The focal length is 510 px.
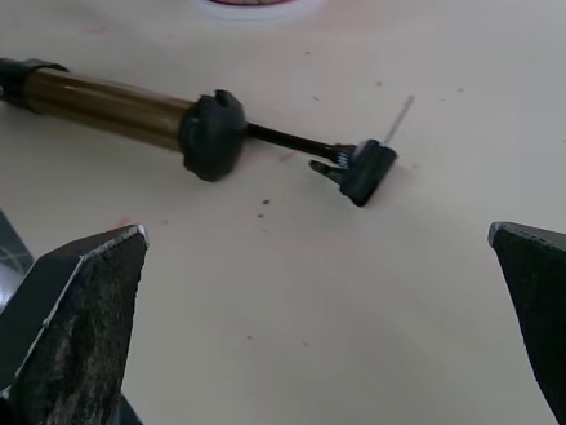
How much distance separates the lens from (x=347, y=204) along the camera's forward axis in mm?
240

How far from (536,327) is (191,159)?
0.629ft

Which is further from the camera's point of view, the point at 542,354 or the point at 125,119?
the point at 125,119

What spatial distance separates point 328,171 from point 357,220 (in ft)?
0.107

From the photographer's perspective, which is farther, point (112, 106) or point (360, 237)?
point (112, 106)

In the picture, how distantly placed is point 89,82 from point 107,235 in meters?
0.232

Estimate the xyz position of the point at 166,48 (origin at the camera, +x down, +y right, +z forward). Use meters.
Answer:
(-0.114, -0.081, 0.352)

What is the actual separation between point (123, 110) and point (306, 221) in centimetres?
12.4

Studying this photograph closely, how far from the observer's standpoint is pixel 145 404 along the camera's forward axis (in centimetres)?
17.4

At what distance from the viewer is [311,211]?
0.238 metres

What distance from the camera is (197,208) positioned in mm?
244

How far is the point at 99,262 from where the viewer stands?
77 mm

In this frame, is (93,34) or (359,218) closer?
(359,218)

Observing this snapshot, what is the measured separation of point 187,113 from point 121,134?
5.5 cm

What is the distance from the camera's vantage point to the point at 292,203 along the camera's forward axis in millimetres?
242

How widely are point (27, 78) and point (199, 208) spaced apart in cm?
15.5

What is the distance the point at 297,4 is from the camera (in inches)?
15.10

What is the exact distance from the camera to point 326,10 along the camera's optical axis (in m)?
0.379

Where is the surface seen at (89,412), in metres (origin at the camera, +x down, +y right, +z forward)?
(0.028, -0.027, 0.071)

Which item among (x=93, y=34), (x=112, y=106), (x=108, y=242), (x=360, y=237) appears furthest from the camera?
(x=93, y=34)

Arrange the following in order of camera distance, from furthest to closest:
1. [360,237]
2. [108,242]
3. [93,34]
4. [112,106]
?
[93,34] > [112,106] > [360,237] > [108,242]

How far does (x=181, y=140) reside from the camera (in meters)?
0.253

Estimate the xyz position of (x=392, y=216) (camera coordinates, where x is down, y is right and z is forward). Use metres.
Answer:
(0.002, 0.049, 0.230)
